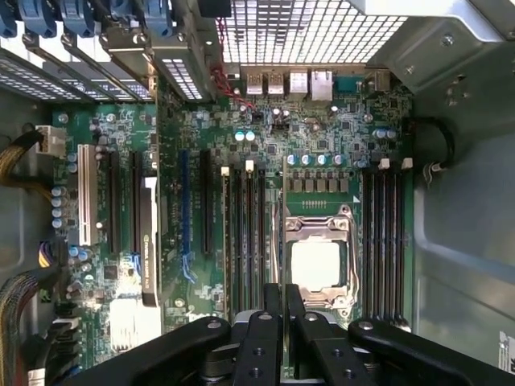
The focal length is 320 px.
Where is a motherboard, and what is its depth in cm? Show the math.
Pixel: (190, 205)
Opposite edges: (62, 235), (410, 180)
Apparent size = sqrt((410 - 62)^2 + (235 - 180)^2) = 352 px
True size: about 31.4 cm
Depth = focal length * true size / apparent size = 320 * 31.4 / 352 = 28.5 cm
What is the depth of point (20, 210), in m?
0.249
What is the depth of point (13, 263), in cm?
24.1
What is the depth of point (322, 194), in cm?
28.3
